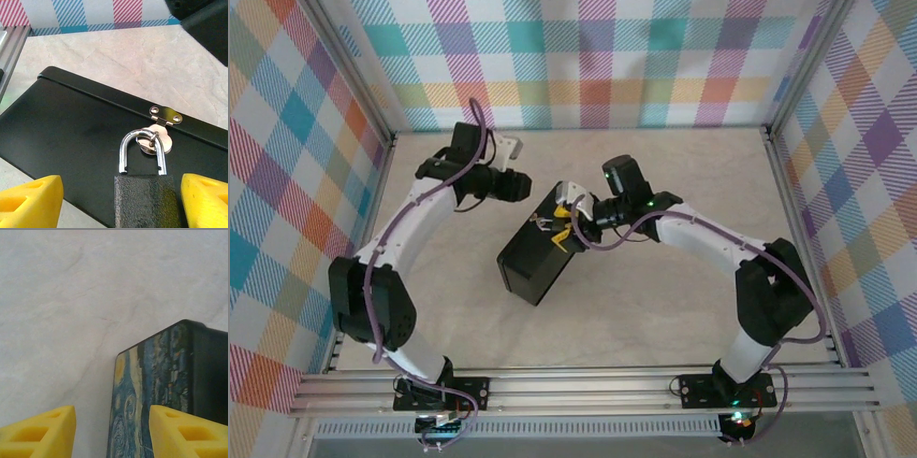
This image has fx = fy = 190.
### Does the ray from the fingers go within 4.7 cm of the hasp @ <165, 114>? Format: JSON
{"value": true}

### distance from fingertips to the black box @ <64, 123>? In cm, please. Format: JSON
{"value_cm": 6.6}

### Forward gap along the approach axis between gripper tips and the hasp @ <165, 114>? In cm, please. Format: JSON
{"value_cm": 4.8}

